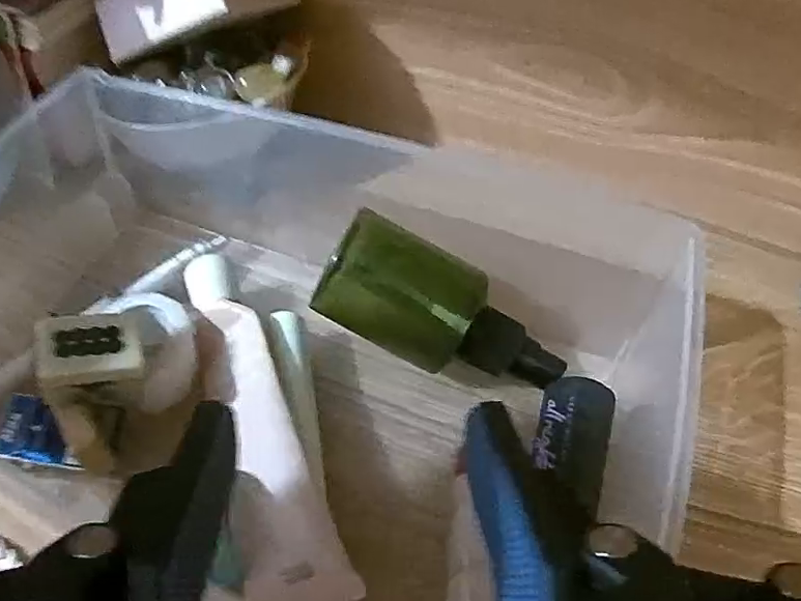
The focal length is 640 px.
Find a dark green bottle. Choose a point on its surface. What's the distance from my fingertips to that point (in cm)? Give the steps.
Where the fingertips would meet: pixel (350, 438), depth ≈ 12.9 cm
Dark green bottle: pixel (395, 288), depth ≈ 21.4 cm
Forward = object depth - fingertip depth = 21.4 - 12.9 = 8.5 cm
Right of the fingertips ≈ 1.6 cm
Down from the fingertips ≈ -2.8 cm
Straight-line distance = sqrt(forward^2 + right^2 + down^2) = sqrt(8.5^2 + 1.6^2 + (-2.8)^2) = 9.1 cm
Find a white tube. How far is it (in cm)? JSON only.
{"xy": [285, 532], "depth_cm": 17.1}
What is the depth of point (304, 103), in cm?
35.6
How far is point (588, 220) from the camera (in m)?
0.201
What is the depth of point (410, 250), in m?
0.222
